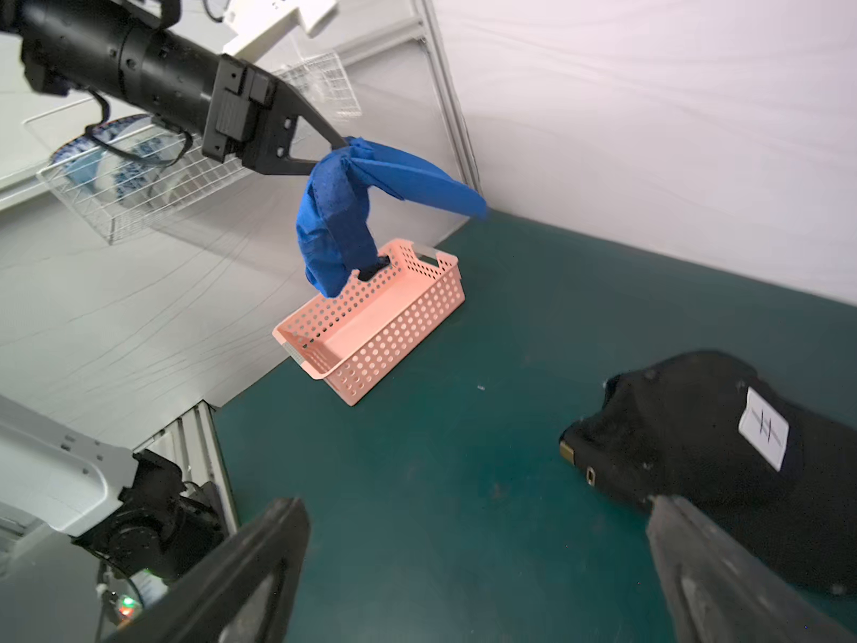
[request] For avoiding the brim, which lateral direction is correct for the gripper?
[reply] left
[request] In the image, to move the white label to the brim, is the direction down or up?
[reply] down
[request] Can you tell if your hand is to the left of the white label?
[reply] yes
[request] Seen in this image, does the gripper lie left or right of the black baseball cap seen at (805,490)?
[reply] left
